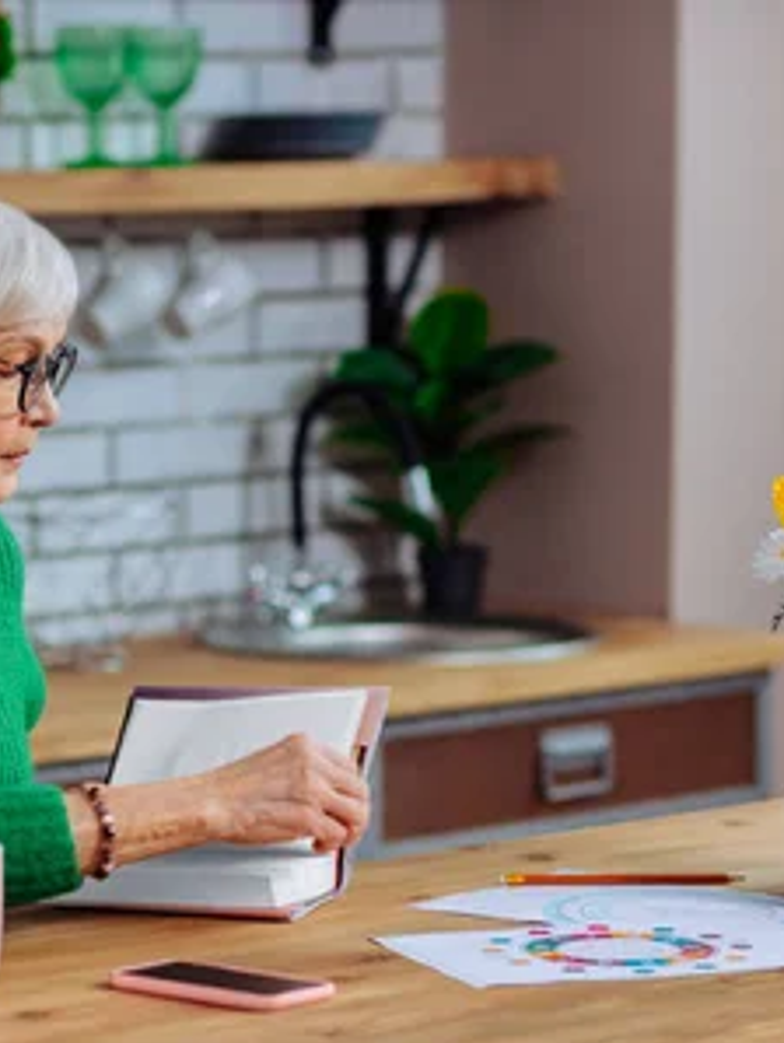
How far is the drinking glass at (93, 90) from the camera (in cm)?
652.8
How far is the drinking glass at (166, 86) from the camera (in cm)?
655.9
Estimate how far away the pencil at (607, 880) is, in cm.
418.8
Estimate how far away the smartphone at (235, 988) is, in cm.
356.3
